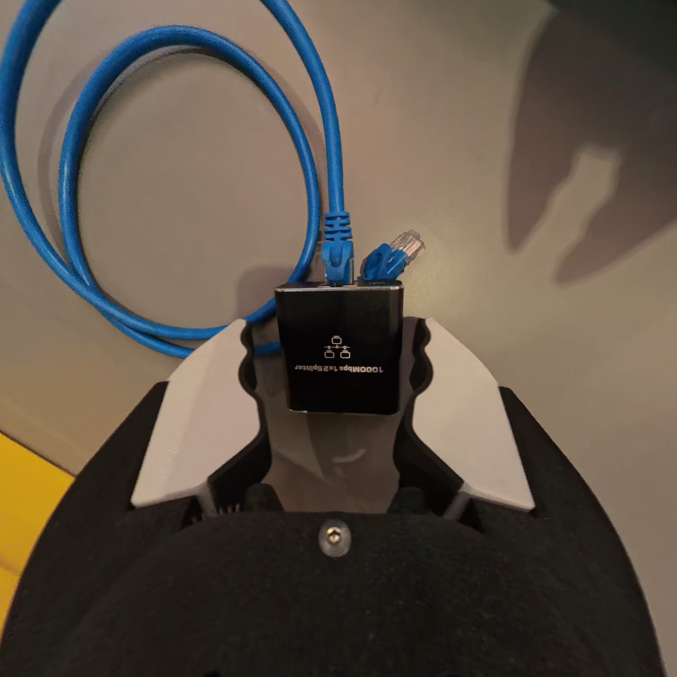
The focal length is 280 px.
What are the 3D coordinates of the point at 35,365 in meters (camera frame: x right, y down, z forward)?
(-0.173, 0.015, 0.162)

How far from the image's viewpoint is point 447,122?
0.13 m

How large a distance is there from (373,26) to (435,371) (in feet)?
0.51

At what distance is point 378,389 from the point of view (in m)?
0.12

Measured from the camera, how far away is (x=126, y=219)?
146 mm

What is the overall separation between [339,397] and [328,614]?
3.36 inches

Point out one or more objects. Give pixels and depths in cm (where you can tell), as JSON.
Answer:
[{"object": "blue cord", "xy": [331, 146]}, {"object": "unheld switch", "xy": [340, 348], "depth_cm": 11.8}]

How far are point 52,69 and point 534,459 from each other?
9.97 inches

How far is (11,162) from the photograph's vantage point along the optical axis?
0.417 feet

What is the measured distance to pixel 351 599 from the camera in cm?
4.3

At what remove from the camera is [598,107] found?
0.12 meters

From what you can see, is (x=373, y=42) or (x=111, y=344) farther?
(x=111, y=344)

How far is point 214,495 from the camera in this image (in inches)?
2.46

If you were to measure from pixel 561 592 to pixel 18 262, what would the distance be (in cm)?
24.8

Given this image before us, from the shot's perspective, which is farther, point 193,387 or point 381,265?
point 381,265

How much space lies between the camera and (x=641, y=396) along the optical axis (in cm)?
14.3

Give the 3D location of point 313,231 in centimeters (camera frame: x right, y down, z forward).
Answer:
(-1.2, -5.1, 13.5)

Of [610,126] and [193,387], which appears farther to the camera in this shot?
[610,126]
